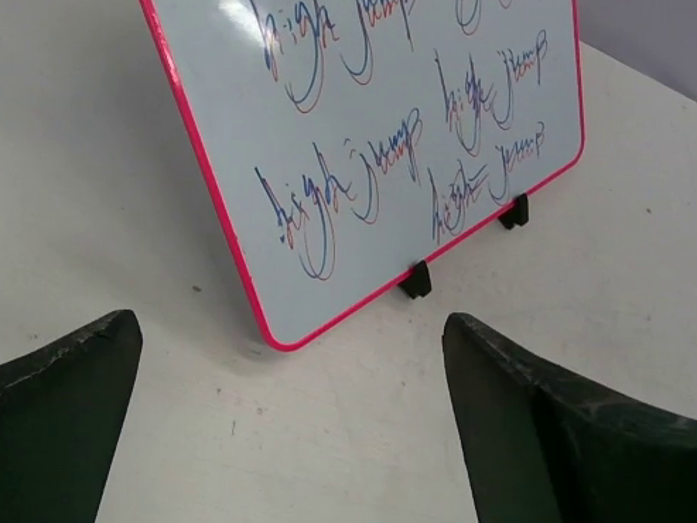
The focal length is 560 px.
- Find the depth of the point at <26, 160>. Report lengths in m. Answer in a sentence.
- That's 0.406 m.
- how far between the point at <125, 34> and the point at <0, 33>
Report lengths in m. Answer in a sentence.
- It's about 0.099 m.
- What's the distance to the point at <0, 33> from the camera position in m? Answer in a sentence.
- It's about 0.432 m away.
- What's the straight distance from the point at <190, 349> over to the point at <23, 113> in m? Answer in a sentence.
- It's about 0.228 m.
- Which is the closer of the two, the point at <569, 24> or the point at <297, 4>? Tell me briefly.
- the point at <297, 4>
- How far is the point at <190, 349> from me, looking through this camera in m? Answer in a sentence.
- I'd say 0.408 m.
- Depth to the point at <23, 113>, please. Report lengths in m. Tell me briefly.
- Around 0.416 m.
